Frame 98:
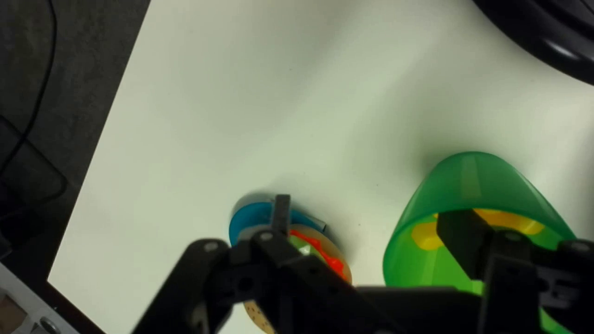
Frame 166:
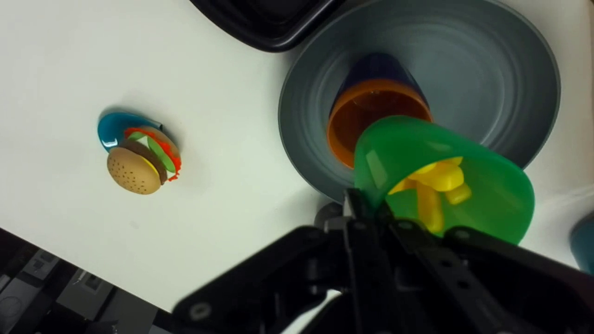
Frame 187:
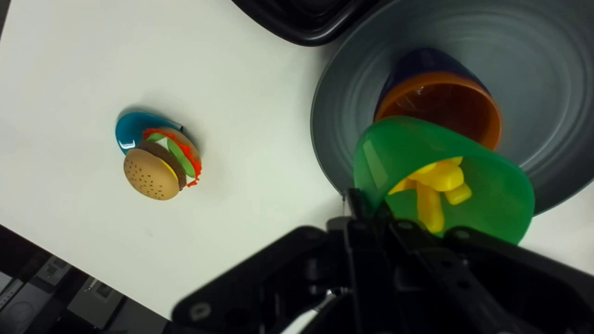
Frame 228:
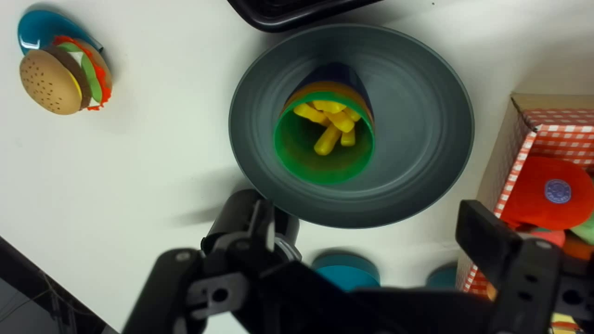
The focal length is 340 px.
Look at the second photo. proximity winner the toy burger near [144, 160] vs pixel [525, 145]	Pixel [525, 145].
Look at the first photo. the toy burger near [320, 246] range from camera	23.6 cm.
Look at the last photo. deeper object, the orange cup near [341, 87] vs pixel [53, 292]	Pixel [53, 292].
